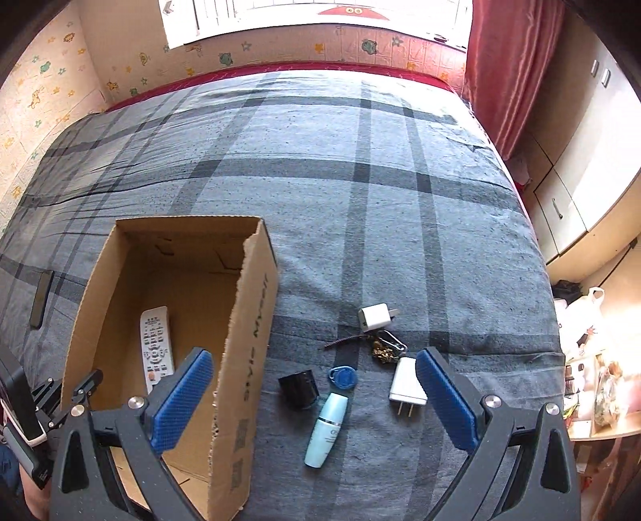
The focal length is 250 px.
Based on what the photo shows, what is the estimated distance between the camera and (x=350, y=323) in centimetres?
29.2

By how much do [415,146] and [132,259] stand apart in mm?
562

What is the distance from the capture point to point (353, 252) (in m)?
0.333

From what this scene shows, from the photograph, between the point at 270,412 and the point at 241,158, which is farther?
the point at 241,158

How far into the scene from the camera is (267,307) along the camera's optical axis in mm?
262

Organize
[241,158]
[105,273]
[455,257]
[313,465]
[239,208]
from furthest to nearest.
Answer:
[241,158]
[239,208]
[455,257]
[105,273]
[313,465]

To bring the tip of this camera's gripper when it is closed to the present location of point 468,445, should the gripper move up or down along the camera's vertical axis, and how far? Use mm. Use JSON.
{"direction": "down", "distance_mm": 18}

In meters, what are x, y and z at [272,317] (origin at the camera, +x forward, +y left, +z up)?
(0.289, 0.052, -0.047)

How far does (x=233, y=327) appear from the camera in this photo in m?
0.174

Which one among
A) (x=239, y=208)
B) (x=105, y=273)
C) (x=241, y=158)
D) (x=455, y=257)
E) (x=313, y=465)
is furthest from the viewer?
(x=241, y=158)

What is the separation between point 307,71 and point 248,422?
3.016ft

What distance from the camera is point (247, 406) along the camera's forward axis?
0.201 metres

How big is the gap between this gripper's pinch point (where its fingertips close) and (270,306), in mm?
154

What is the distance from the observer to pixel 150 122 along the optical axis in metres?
0.562

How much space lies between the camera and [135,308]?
11.46 inches

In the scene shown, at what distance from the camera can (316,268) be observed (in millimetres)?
324

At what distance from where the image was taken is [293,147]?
0.442 m

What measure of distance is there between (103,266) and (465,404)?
1.161 feet

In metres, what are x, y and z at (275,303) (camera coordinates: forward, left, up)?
(0.304, 0.050, -0.032)

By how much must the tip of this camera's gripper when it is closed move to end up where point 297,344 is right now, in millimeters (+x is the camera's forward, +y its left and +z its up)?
(150, 22, -41)

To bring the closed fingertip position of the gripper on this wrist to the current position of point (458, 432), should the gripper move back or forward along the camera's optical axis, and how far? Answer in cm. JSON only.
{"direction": "back", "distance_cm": 6.6}

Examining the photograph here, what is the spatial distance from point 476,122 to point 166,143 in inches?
34.85

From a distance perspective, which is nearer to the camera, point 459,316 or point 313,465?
point 313,465

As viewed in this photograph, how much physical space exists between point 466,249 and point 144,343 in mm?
478

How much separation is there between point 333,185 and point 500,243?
0.994ft

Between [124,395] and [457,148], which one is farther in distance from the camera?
[457,148]

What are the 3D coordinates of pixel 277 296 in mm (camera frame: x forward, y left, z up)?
(309, 48, -23)
